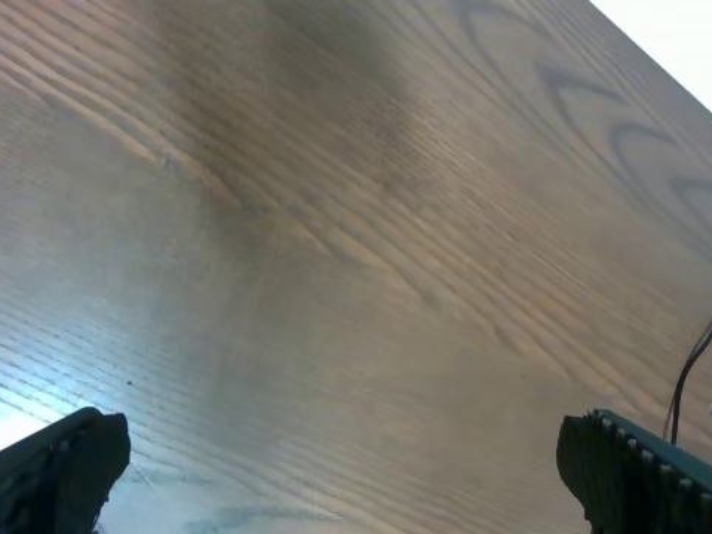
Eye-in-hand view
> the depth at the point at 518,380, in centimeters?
Approx. 43.6 cm
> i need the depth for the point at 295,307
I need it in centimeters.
Approx. 35.8 cm
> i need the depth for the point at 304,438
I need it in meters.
Approx. 0.359 m
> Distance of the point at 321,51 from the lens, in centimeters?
Approx. 37.1 cm
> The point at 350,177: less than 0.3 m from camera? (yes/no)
No
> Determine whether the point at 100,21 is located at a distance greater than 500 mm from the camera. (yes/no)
No
